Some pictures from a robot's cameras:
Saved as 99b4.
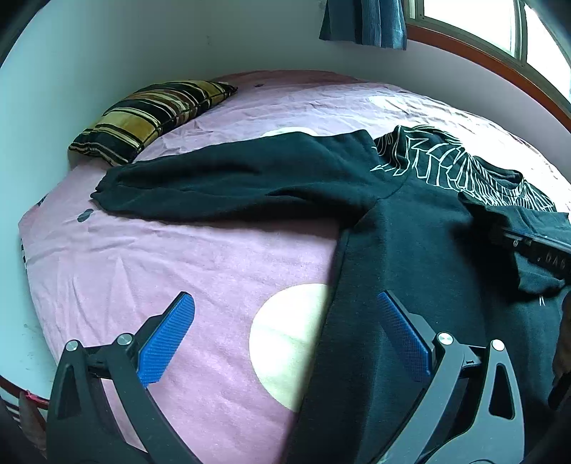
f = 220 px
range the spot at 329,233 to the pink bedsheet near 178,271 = 135 mm.
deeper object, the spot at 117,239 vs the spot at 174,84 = The spot at 174,84.
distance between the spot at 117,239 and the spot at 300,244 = 204 mm.
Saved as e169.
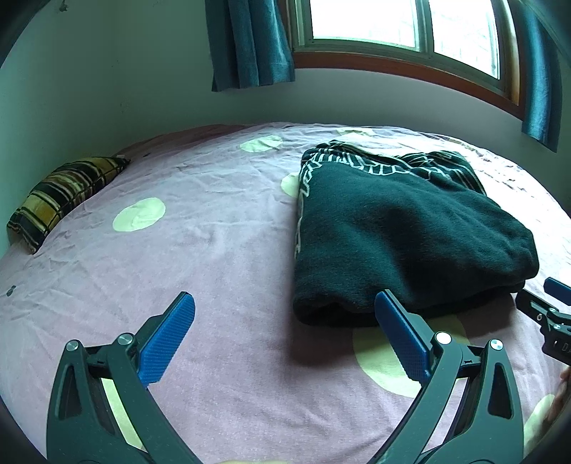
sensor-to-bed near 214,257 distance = 208 mm.
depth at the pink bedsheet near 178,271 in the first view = 170 mm.
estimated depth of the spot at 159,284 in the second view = 182 mm.
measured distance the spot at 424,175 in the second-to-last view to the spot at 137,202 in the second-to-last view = 358 mm.
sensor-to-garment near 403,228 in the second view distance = 140 mm.
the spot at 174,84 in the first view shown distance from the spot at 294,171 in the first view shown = 487 mm.
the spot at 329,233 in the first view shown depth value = 191 mm.
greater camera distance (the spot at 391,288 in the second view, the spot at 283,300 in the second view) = The spot at 283,300 in the second view.
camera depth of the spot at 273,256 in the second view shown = 206 mm.
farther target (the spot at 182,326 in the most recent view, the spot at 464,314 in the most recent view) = The spot at 464,314 in the most recent view.
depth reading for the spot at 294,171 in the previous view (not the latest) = 232 mm.
